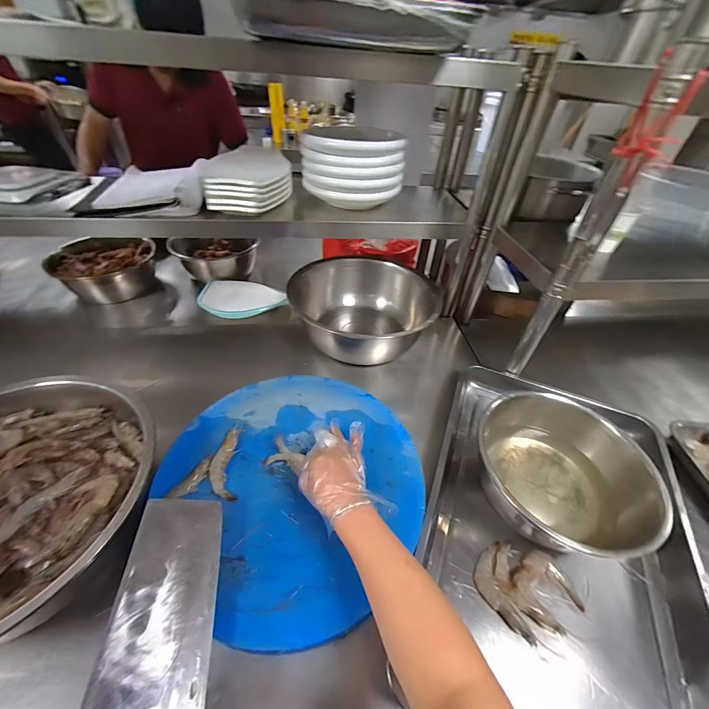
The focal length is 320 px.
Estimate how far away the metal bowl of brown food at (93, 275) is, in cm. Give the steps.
Endpoints: (44, 271), (155, 271)
True size ≈ 34.0 cm
Apparent size = 155 - 44 = 111 px
Distance = focal length * true size / apparent size = 320 * 34.0 / 111 = 98.0 cm
